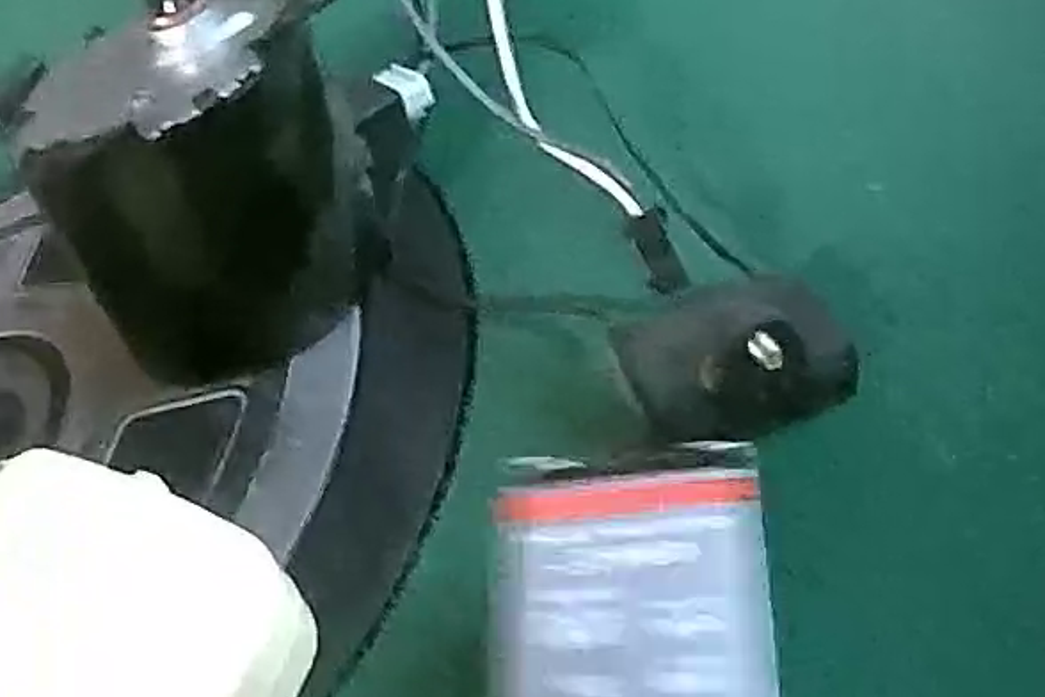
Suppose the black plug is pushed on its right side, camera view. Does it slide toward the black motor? Yes.
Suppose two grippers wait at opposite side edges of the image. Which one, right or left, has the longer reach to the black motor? Right.
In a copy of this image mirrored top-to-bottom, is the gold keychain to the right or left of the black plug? Left.
